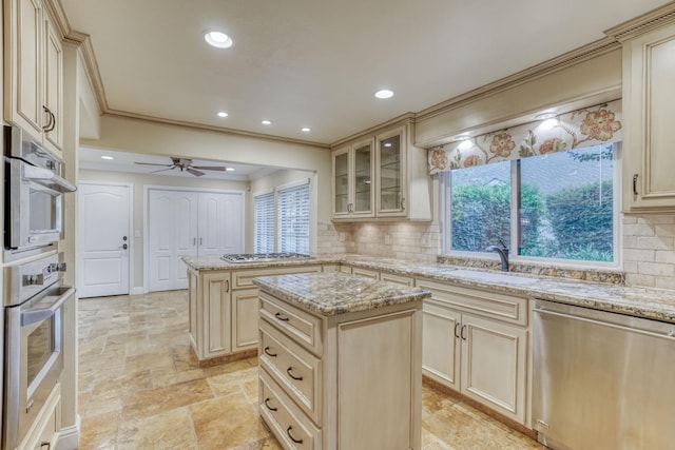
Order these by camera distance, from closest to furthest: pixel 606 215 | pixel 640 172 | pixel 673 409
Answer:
1. pixel 673 409
2. pixel 640 172
3. pixel 606 215

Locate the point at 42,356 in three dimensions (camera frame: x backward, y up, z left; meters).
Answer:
(-1.42, -0.57, 1.27)

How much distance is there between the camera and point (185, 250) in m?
6.56

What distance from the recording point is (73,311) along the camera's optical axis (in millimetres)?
1907

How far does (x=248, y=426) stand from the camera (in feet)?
7.04

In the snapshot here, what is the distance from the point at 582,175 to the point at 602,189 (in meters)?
0.17

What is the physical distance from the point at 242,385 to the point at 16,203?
6.92 feet

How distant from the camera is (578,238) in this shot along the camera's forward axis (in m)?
2.40

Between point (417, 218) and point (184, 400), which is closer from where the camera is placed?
point (184, 400)

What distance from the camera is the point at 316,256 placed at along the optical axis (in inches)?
159

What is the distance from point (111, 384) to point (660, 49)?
4.27 m

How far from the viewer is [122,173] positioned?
5996 millimetres

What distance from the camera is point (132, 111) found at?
10.2 ft

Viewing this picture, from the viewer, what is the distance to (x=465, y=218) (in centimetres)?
322

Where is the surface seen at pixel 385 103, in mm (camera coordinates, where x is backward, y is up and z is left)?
(-2965, 1091, -431)

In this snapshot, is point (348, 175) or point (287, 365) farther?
point (348, 175)

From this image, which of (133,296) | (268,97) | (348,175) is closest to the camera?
(268,97)

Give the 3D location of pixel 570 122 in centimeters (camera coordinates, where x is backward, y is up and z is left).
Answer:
(-229, 71, -161)

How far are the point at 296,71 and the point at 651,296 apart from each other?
8.30 feet

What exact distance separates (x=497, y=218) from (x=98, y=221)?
249 inches

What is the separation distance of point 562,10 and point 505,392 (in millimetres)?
2197

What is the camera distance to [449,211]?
3.37 metres

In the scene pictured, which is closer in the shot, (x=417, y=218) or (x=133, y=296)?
(x=417, y=218)
